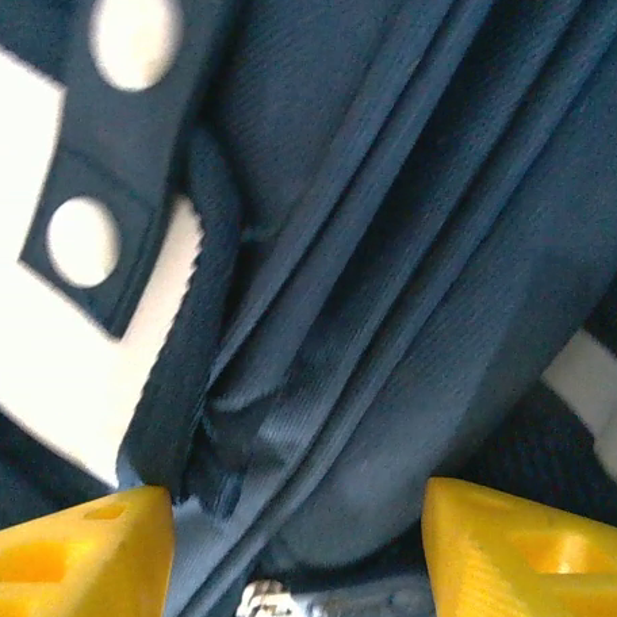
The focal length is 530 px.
The separation between the fingertips and the zipper seen at (x=325, y=608) measures 1.9 cm.
